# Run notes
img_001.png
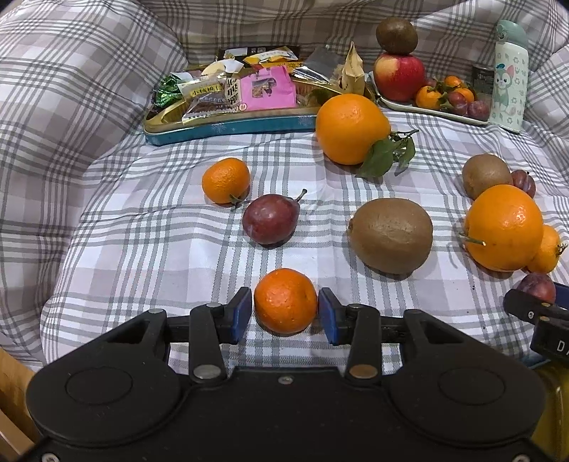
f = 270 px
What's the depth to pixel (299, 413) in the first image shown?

4.7 cm

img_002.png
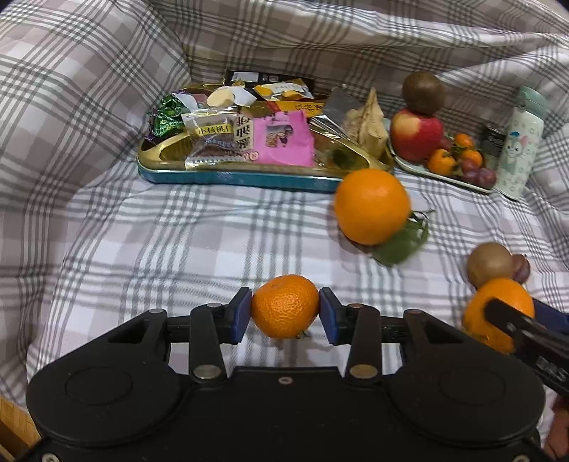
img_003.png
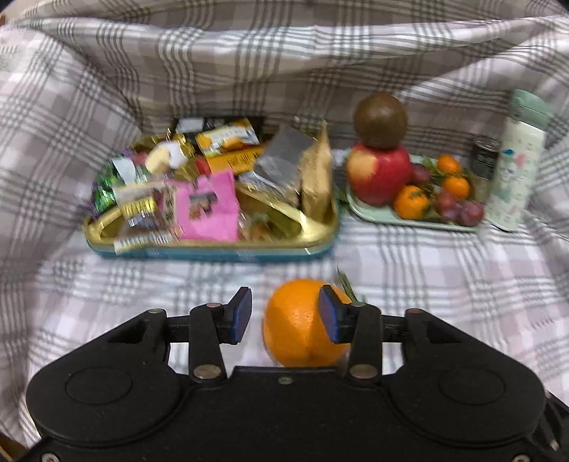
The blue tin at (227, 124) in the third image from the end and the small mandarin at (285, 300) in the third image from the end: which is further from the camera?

the blue tin

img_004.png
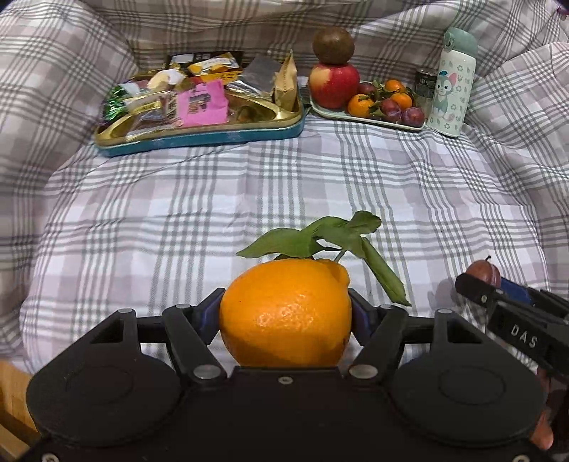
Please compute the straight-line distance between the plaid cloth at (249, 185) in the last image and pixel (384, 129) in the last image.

22.0 cm

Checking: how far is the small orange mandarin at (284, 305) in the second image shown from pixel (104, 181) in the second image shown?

25.9 cm

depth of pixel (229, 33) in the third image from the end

29.3 cm

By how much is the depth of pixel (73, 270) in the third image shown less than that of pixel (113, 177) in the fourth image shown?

3.9 cm

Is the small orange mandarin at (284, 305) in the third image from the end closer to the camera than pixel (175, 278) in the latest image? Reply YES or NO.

YES

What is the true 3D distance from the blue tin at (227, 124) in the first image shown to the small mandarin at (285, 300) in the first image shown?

21.6 cm

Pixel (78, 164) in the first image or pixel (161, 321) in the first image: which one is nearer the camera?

pixel (161, 321) in the first image

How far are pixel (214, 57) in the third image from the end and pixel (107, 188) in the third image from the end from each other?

25.2 cm

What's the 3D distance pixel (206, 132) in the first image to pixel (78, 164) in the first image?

17.1 cm

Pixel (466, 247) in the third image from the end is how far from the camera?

25.3 cm

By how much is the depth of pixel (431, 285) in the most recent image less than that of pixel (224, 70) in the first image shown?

8.1 cm

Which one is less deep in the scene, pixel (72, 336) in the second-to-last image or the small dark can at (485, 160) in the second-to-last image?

pixel (72, 336) in the second-to-last image

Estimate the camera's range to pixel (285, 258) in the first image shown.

19.2 cm

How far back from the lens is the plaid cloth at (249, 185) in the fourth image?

28.0 cm

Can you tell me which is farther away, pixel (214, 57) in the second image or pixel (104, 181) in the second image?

pixel (214, 57) in the second image

